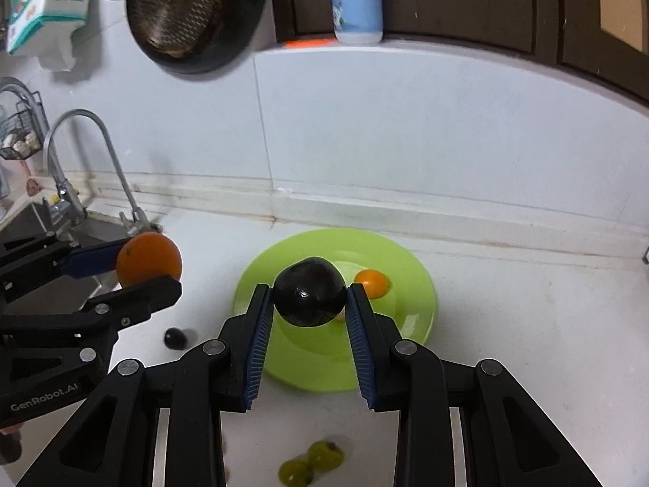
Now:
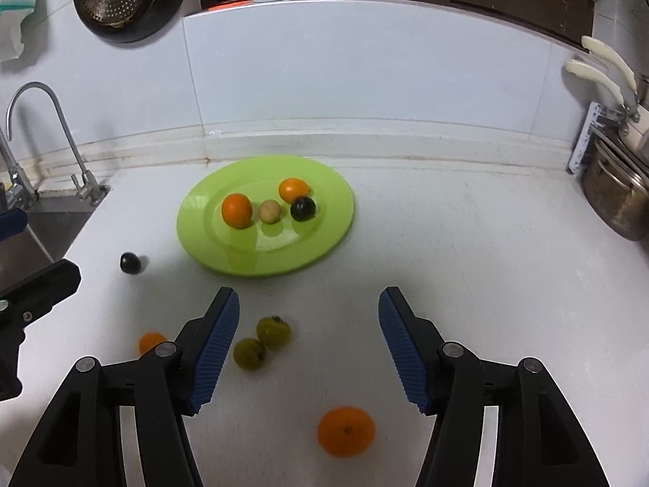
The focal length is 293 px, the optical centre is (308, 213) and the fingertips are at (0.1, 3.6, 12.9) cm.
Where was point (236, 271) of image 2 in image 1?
[295, 381]
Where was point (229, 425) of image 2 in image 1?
out of view
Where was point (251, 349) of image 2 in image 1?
[298, 472]
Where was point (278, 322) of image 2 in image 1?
[332, 449]
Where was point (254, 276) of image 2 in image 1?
[314, 390]
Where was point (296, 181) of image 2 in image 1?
[376, 274]
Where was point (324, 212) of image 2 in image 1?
[402, 315]
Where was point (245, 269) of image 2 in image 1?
[304, 380]
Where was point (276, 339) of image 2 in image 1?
[326, 464]
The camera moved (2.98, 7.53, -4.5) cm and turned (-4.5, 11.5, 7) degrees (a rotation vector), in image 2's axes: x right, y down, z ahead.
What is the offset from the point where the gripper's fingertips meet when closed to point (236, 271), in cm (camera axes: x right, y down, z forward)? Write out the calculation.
Same point in image 1: (295, 381)
Lens distortion: too large to triangulate
Depth: about 28.0 cm
Right of the camera: about -7.1 cm
Down from the camera: about 5.7 cm
From the fingertips = (right, down, depth) - fingertips = (-7.1, 5.7, 28.0) - (0.1, 3.6, 12.9) = (-7.2, 2.1, 15.1) cm
Between the fingers? no
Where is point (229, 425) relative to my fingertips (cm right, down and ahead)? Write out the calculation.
Same point in image 1: out of view, so can't triangulate
Depth: about 18.2 cm
Right of the camera: about -6.2 cm
Down from the camera: about 16.8 cm
From the fingertips = (right, down, depth) - fingertips = (-6.2, 16.8, 18.2) - (0.1, 3.6, 12.9) = (-6.3, 13.2, 5.3) cm
Between the fingers? no
